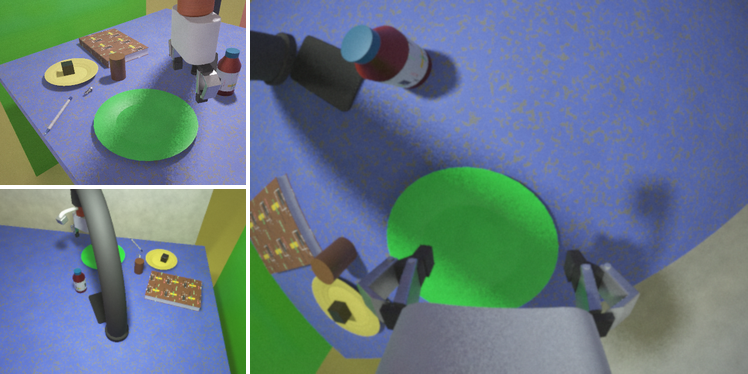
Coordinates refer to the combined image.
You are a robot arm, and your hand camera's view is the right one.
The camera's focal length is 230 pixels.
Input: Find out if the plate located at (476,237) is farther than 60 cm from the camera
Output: No
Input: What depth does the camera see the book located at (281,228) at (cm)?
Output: 28.3 cm from the camera.
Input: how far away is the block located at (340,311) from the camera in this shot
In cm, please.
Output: Roughly 32.1 cm.
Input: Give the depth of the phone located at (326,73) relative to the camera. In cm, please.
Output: 22.9 cm or so.
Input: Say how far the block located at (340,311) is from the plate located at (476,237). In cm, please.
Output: Just about 31.7 cm.
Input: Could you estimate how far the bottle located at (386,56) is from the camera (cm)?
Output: Estimated at 15.2 cm.
